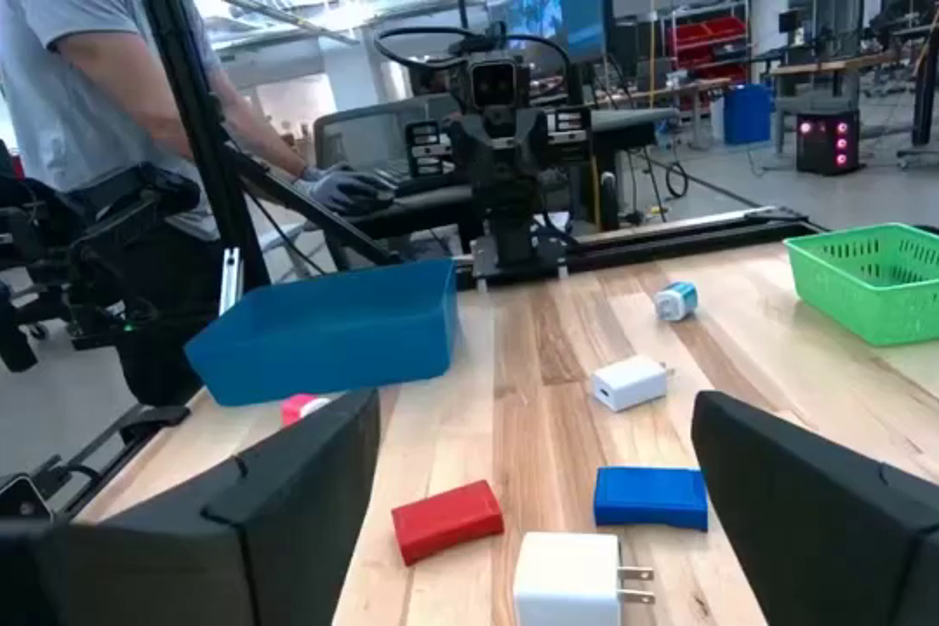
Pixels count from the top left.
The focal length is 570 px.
Query: Nudge the red block near (452,519) a little leftward in the picture: are the white plug block near (630,383) and the red block near (452,519) then closer together or further apart?
Result: Further apart
Query: Cutting the print down the middle and keeping only the right piece, would you still have most of the white plug block near (630,383)?
Result: Yes
